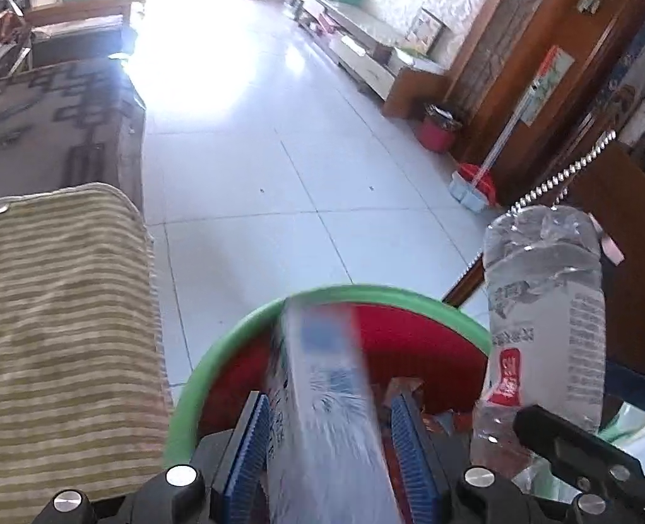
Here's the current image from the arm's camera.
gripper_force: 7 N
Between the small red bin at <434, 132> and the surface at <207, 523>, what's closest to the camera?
The surface at <207, 523>.
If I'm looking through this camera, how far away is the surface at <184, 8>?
3.0 meters.
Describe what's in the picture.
A gripper's view of a room with a white tiled floor, showing a blurred box over a red bin with a green rim, a clear plastic bottle on the right and striped fabric on the left.
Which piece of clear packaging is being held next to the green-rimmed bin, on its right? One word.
Bottle
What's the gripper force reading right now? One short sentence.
The gripper force is 7 N.
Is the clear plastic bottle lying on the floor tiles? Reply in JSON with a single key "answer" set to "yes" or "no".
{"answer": "no"}
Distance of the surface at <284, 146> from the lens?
1.8 meters.
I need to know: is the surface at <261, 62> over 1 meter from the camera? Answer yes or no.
Yes.
